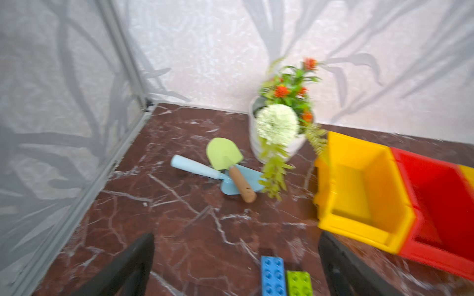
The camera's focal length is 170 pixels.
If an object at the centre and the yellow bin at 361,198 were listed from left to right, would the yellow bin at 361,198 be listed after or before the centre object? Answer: after
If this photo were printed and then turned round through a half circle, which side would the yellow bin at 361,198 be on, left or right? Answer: left
